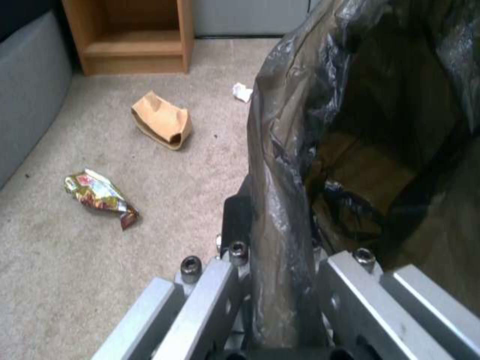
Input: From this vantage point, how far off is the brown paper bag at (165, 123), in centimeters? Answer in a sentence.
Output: In this image, the depth of the brown paper bag at (165, 123) is roughly 68.3cm.
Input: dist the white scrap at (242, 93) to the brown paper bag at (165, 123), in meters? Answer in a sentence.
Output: distance from the white scrap at (242, 93) to the brown paper bag at (165, 123) is roughly 0.281m
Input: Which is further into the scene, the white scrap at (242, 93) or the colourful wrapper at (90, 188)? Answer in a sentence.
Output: In this photo, of the white scrap at (242, 93) and the colourful wrapper at (90, 188), the more distant one is the white scrap.
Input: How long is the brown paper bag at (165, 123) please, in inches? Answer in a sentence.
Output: The actual length of the brown paper bag at (165, 123) is close to 7.0in.
